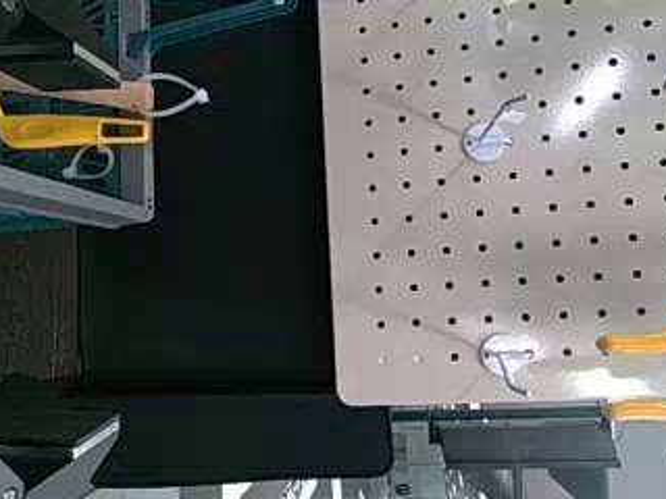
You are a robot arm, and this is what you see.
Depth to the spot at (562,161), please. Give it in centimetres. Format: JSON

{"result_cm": 36.3}

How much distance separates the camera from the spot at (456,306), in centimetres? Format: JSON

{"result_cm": 36.6}

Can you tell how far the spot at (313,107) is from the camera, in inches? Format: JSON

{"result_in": 16.8}

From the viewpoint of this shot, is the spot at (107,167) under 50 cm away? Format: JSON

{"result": true}

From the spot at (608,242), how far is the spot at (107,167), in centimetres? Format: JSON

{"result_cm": 38.0}

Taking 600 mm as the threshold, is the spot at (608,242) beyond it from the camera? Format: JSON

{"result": false}

